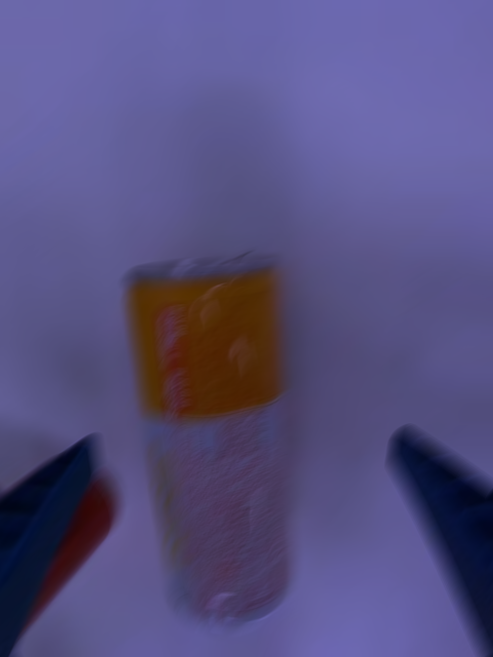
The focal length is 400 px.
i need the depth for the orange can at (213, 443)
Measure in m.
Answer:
It's roughly 0.127 m from the lens.
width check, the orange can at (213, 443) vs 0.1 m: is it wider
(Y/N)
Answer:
N
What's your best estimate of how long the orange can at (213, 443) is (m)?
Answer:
It comes to about 0.137 m.
